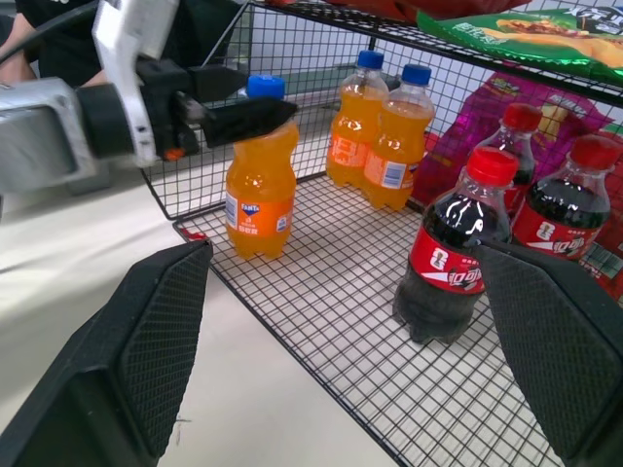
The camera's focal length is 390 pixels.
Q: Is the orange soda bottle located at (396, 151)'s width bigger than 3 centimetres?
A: yes
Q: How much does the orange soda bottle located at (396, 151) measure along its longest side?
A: The length of the orange soda bottle located at (396, 151) is about 16.4 centimetres.
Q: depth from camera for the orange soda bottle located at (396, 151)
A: The orange soda bottle located at (396, 151) lies at roughly 42.8 centimetres from the camera.
